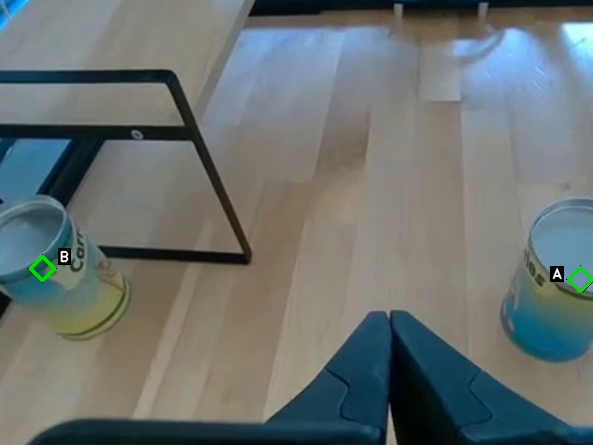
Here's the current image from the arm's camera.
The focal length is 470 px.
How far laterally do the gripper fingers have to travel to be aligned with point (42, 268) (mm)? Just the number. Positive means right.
-206

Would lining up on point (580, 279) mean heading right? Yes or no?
yes

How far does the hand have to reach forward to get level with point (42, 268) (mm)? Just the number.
182

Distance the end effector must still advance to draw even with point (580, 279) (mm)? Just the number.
140

